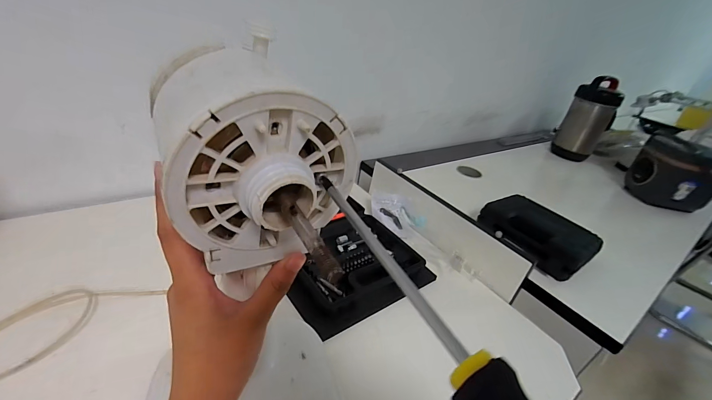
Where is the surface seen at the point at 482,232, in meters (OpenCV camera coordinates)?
(0.224, 0.057, 0.578)

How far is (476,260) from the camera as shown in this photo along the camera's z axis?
0.591 m

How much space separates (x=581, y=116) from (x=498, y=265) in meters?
0.968

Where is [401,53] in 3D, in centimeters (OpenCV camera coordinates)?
(15.4, -49.7, 110.6)

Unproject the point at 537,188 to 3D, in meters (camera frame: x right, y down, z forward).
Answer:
(0.766, -0.047, 1.375)

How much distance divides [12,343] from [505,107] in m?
1.472

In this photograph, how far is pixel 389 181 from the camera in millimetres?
724

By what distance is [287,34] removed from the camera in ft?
3.362

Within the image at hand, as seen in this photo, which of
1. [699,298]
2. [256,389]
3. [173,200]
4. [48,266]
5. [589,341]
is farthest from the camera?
[699,298]

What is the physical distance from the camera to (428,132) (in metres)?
1.121

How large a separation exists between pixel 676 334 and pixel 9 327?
2372 mm

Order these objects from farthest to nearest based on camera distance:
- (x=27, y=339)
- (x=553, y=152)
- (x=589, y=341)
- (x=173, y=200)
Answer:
(x=553, y=152) → (x=589, y=341) → (x=27, y=339) → (x=173, y=200)

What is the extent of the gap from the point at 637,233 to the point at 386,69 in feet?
3.098

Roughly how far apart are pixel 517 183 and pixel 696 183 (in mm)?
588

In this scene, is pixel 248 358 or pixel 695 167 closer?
pixel 248 358

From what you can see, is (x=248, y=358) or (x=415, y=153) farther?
(x=415, y=153)

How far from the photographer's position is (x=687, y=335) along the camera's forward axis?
5.105 ft

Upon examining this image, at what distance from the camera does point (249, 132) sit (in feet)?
0.503

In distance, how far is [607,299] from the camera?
1075mm

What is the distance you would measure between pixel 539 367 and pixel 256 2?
110.8cm

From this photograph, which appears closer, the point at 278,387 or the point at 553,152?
the point at 278,387

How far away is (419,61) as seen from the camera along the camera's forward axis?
1.151 m

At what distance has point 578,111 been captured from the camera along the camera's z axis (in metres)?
1.211
